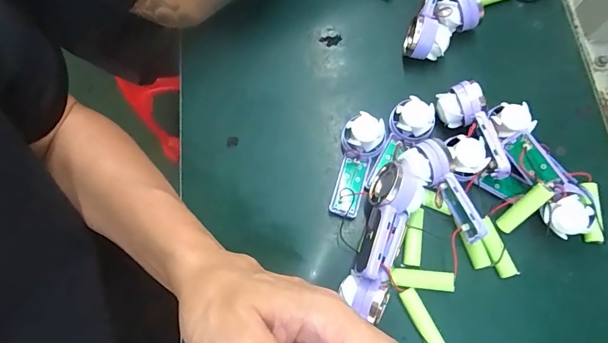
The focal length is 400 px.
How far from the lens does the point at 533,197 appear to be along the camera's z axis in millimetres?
326

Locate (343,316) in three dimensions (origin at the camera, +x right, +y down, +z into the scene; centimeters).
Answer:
(2.0, 7.3, 20.6)

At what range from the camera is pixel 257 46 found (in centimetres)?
43.1

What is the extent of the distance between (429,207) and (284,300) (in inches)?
7.56

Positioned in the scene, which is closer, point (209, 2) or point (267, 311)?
point (267, 311)

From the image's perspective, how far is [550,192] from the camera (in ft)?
1.05

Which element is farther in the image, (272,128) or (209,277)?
(272,128)

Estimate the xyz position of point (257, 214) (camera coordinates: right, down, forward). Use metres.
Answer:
(-0.042, 0.039, 0.369)

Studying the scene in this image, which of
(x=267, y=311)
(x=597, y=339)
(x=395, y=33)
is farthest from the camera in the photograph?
(x=395, y=33)

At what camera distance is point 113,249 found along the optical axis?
354 mm

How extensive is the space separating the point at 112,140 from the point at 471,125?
317mm

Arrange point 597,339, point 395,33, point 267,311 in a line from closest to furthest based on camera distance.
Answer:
point 267,311 → point 597,339 → point 395,33

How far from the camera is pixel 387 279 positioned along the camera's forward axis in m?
0.31

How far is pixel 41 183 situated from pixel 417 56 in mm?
338

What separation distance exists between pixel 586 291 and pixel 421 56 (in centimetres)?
25.0

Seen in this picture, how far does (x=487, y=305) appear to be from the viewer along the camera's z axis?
339 mm

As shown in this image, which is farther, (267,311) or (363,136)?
(363,136)

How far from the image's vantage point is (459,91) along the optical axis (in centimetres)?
35.4

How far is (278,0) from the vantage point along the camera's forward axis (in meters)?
0.46

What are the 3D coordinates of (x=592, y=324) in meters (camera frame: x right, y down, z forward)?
(0.236, 0.124, 0.327)

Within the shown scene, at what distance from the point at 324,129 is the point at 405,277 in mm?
155

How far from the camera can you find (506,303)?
1.100 ft

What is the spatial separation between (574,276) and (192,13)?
0.41 meters
